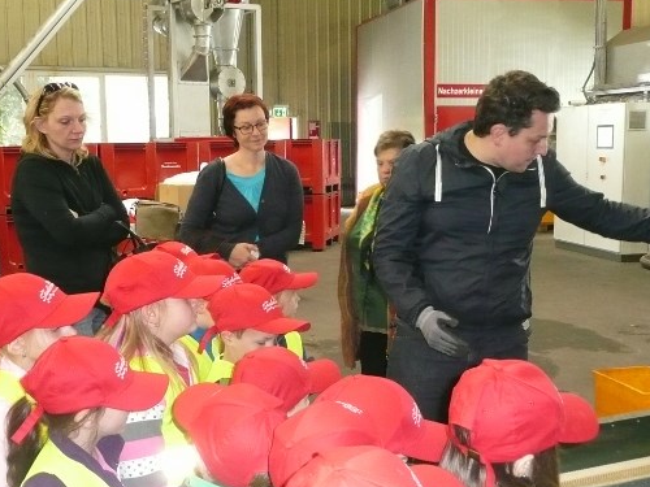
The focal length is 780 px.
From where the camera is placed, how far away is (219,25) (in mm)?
7556

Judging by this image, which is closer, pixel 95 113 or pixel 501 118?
pixel 501 118

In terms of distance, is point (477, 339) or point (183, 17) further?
point (183, 17)

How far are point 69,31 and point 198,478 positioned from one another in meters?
11.7

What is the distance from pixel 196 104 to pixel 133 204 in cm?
335

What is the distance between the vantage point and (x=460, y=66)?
425 inches

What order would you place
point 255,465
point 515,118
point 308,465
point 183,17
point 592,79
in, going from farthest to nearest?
1. point 592,79
2. point 183,17
3. point 515,118
4. point 255,465
5. point 308,465

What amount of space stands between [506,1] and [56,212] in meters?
9.64

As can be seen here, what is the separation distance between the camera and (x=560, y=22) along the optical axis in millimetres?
10967

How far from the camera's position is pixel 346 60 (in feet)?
46.7

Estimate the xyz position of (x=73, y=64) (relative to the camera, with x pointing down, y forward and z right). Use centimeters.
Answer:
(-276, 1177, -386)

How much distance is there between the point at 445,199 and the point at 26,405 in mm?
1208

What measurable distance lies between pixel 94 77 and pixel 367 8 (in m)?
5.23

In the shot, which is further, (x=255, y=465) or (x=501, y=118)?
(x=501, y=118)

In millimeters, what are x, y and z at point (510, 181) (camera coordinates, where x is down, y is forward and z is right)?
(-171, 2172, 505)

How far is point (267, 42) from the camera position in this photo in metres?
13.8

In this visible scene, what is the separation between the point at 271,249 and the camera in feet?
9.06

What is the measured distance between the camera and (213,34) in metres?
7.54

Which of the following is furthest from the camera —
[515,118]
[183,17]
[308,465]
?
[183,17]

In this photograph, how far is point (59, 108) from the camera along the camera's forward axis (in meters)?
2.32

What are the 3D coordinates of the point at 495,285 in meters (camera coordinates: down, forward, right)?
(0.11, 2.19, 0.47)

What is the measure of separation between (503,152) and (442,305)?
1.51 feet

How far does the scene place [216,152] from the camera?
8.01 metres
